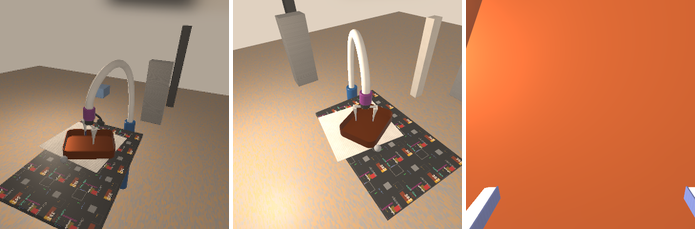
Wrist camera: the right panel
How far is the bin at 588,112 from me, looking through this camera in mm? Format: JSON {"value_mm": 135}
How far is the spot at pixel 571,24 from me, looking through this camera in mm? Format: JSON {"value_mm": 119}
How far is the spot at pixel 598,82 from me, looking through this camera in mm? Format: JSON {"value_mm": 128}
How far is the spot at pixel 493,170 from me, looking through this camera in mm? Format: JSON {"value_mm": 156}
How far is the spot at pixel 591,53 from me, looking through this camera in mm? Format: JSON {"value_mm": 123}
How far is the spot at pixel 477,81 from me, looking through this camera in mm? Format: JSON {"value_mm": 135}
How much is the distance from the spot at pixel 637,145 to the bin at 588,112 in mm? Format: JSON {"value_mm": 41}
